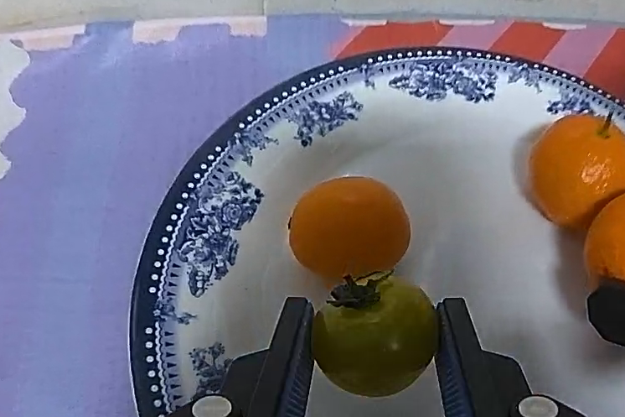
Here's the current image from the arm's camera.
Input: If detections are sorted by top-left-origin y in descending order, which comes first, the orange at (581, 163) or the greenish tomato at (377, 333)?
(1) the greenish tomato (2) the orange
Output: 1
Input: After spinning the image a full circle, would the orange at (581, 163) lie right or left of centre?
(1) left (2) right
Output: 2
Input: Looking at this photo, which side of the greenish tomato at (377, 333) holds the orange at (581, 163), left or right?
(1) left (2) right
Output: 2
Input: Suppose scene points in front of the lens get negative z values. Which object's z is the minimum of the two, the greenish tomato at (377, 333) or the orange at (581, 163)?
(1) the orange (2) the greenish tomato
Output: 1
